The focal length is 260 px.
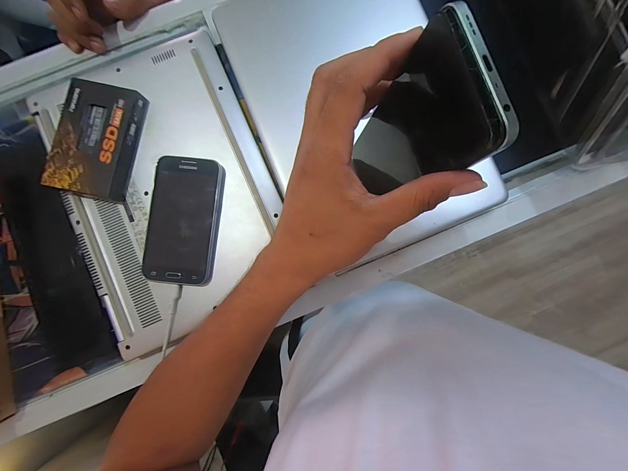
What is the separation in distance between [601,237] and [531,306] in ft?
1.540

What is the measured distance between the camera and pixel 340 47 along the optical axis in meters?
0.318

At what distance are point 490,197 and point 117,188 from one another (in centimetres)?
39.0

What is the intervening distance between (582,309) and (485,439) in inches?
68.54

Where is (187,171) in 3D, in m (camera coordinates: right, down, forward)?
(-0.130, -0.066, 0.270)

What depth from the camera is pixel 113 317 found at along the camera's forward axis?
0.271m

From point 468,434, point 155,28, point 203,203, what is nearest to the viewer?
point 468,434

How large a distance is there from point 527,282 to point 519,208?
139.7cm

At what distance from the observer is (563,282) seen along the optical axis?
1337mm

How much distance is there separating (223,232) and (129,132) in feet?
0.457

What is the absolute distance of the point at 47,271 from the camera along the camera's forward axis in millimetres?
319

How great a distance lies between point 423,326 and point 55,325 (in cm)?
38.7

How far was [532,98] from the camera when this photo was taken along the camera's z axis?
0.311 m

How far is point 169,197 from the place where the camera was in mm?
269

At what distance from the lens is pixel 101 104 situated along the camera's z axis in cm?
26.6

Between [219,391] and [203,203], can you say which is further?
[203,203]

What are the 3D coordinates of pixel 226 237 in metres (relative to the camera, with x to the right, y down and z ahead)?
(-0.094, 0.002, 0.281)

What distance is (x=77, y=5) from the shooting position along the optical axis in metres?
0.268

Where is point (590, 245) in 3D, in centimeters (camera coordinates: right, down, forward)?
(140.1, 5.3, 133.6)

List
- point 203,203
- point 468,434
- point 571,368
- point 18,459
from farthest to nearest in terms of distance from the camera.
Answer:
point 18,459, point 203,203, point 571,368, point 468,434

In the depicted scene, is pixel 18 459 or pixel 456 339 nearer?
pixel 456 339

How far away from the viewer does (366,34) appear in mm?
314
